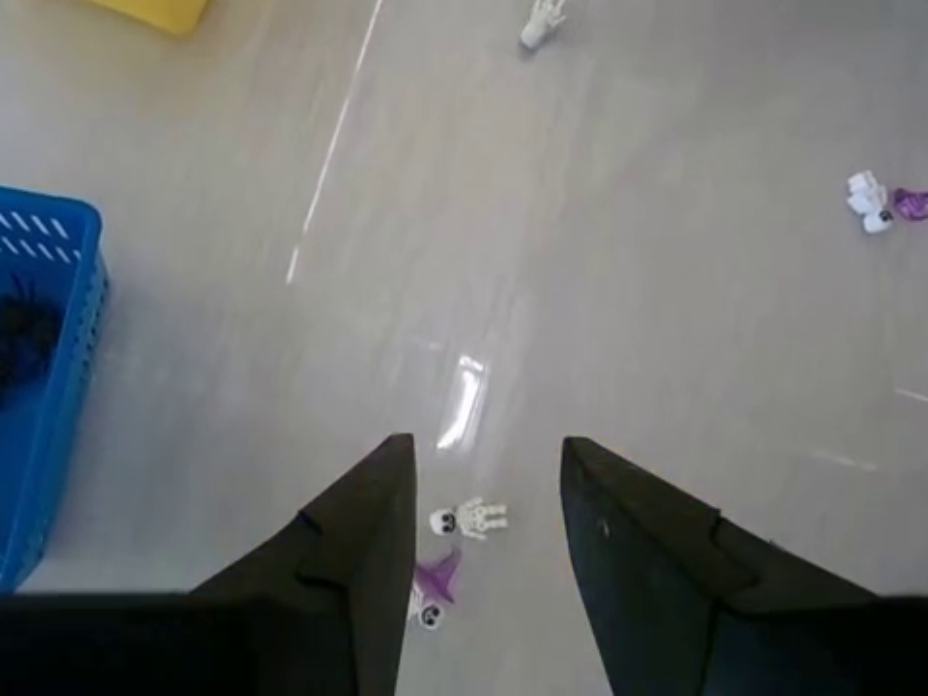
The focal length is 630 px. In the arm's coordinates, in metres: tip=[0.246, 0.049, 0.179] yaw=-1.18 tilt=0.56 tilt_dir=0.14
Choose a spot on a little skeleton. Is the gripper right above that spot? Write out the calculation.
Little skeleton: at (470, 521)
Going straight down, the gripper lands at: (395, 471)
Error right in the image ≈ 0.035 m
Error up in the image ≈ -0.023 m
Image right, in the arm's axes = (cos(yaw), sin(yaw)) = (cos(-1.18), sin(-1.18)) = (0.381, -0.925)
Image up, in the arm's axes = (-sin(yaw), cos(yaw)) = (0.925, 0.381)
Move = error right * image right + error up * image up = 0.035 * (0.381, -0.925) + (-0.023) * (0.925, 0.381) = (-0.008, -0.041) m
Target = tip + move = (0.246, 0.049) + (-0.008, -0.041) = (0.238, 0.008) m
Length of the move = sqrt((-0.008)^2 + (-0.041)^2) = 0.042 m
Lined up (within 0.02 m)? 0.042 >= 0.02, so no
